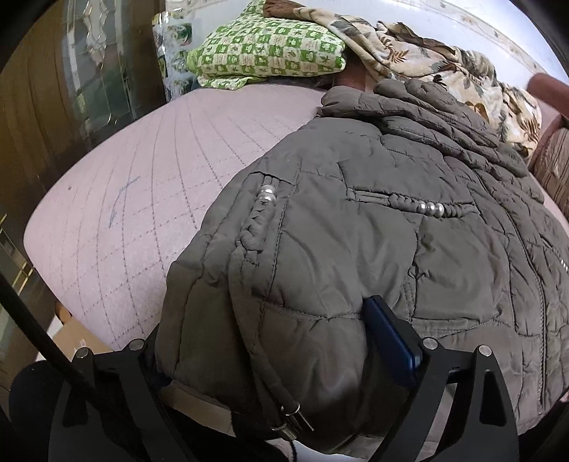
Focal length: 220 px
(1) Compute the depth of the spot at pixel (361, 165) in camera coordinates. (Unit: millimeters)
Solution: 168 mm.
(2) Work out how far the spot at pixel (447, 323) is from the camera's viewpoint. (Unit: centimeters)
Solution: 8.7 cm.
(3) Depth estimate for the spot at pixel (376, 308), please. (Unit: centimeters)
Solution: 9.0 cm.
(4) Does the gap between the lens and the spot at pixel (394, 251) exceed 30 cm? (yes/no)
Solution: No.
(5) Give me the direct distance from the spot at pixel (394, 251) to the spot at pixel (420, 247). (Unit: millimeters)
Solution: 23 mm.
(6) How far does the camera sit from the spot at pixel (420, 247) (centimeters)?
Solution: 11.9 cm.
